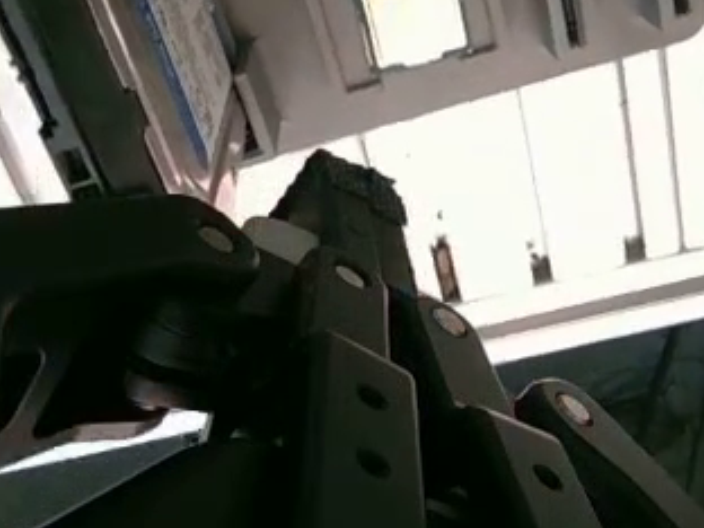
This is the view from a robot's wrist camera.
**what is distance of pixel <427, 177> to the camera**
approx. 15 in

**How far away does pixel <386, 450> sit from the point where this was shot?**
approx. 4 in

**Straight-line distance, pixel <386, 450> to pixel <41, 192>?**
approx. 12 in

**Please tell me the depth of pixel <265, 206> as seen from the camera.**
approx. 15 in

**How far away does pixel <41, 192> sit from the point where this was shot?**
approx. 15 in

